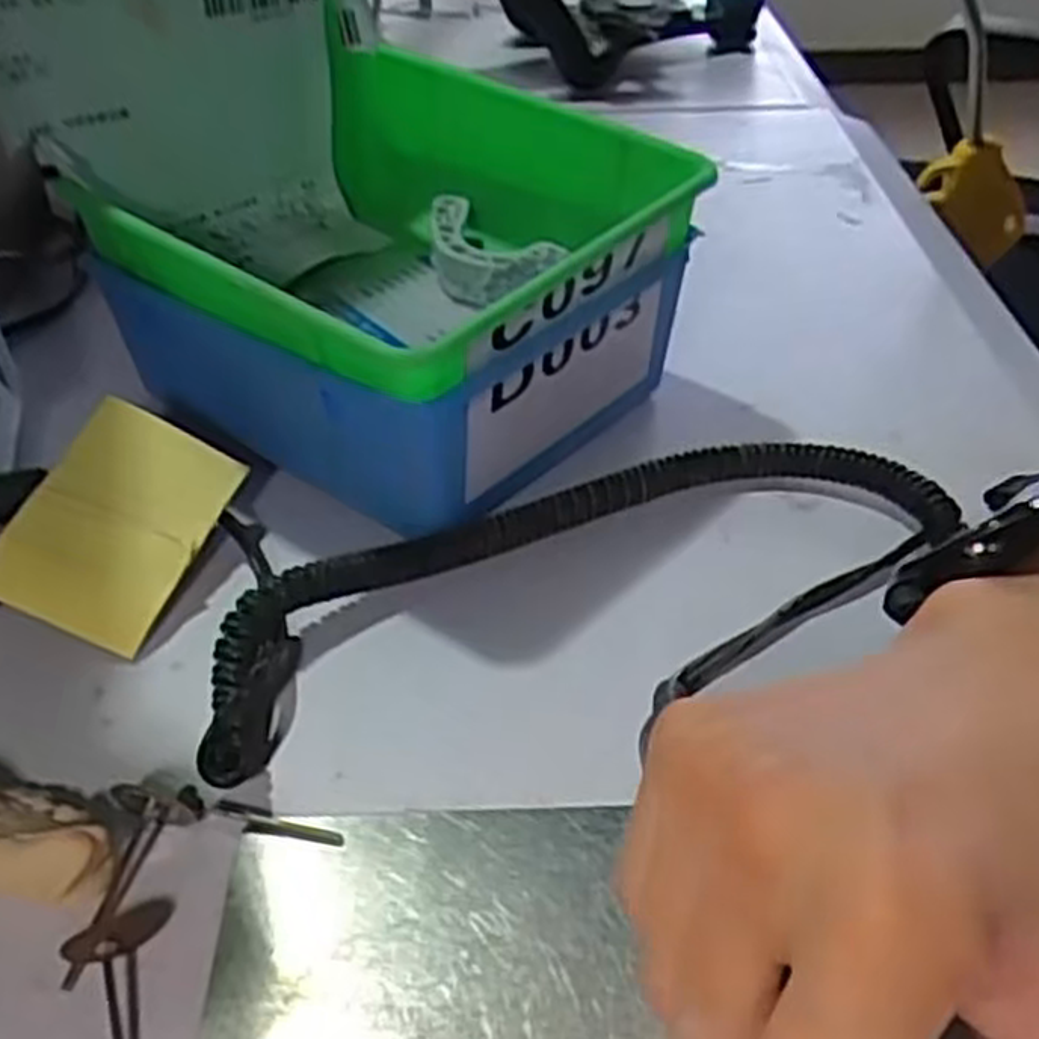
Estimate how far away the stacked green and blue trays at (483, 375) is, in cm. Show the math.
Opposite edges: (62, 186), (714, 182)
Physical span ≈ 23.0 cm
Span in the image = √((714 − 62)² + (186 − 182)²) = 652 px
Focal length ≈ 1130 px
Depth = focal length × physical span / span in the image = 1130 × 23.0 / 652 = 39.9 cm
